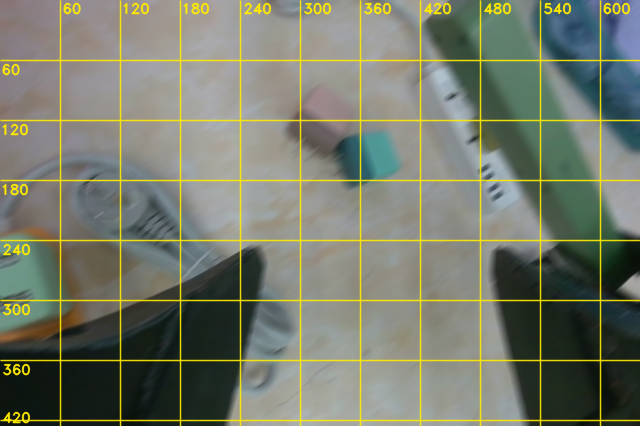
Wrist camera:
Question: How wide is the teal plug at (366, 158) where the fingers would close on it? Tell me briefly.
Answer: The teal plug at (366, 158): about 5.0 cm.

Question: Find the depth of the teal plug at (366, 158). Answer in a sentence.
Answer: That's 33.7 cm.

